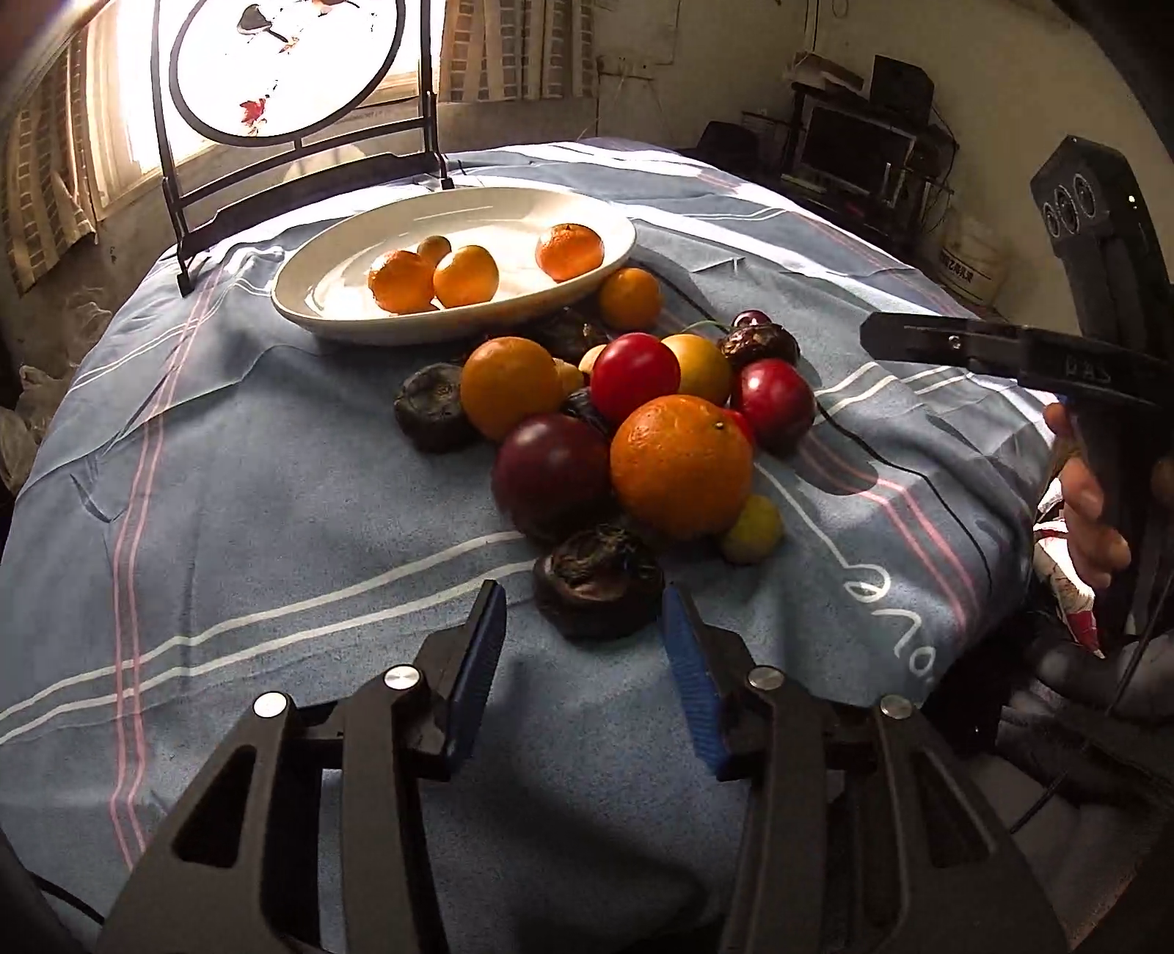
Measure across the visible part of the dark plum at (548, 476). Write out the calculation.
Actual size ~ 3.9 cm
Edges: (496, 504), (608, 446)
Size in the image = sqrt((608 - 496)**2 + (504 - 446)**2) = 126 px
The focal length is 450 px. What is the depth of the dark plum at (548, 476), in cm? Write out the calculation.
Depth = focal length * actual size / size in the image = 450 * 3.9 / 126 = 13.9 cm
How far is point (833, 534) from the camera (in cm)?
14.6
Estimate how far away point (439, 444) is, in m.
0.175
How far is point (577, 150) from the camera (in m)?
0.661
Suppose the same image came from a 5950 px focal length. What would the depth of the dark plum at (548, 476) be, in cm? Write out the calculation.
Depth = focal length * actual size / size in the image = 5950 * 3.9 / 126 = 184.2 cm
